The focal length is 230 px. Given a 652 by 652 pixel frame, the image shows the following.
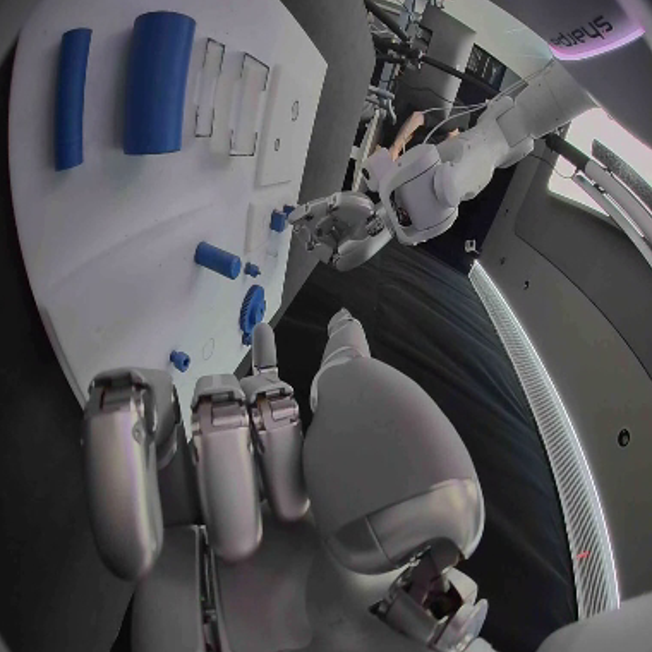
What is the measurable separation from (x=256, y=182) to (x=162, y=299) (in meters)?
0.154

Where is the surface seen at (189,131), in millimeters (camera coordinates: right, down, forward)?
(-95, -112, 127)

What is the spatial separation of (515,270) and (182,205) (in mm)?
2692

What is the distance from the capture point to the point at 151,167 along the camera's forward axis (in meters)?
0.110

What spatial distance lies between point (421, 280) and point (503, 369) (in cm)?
90.4

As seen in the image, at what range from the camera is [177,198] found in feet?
0.465

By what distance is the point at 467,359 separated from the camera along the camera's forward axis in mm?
1312

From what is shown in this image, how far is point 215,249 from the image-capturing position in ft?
0.562

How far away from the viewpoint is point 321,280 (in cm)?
136.5

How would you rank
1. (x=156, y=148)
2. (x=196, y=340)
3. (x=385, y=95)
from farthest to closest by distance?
(x=385, y=95) > (x=196, y=340) > (x=156, y=148)

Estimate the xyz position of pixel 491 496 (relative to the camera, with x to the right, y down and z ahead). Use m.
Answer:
(0.691, 0.552, 0.698)

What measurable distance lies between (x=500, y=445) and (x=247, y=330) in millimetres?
1238

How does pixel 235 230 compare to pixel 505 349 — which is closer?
pixel 235 230

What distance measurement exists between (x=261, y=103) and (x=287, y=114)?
59mm

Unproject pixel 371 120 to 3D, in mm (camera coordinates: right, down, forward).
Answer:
(345, -1281, 1528)

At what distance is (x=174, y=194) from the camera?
0.137 meters

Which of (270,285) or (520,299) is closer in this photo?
(270,285)

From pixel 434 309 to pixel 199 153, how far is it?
1731mm

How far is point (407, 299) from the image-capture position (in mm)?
1576

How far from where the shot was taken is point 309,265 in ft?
2.239

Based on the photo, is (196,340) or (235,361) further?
(235,361)

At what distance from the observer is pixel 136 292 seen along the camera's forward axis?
0.402 feet

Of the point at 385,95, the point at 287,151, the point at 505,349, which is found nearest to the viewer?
the point at 287,151
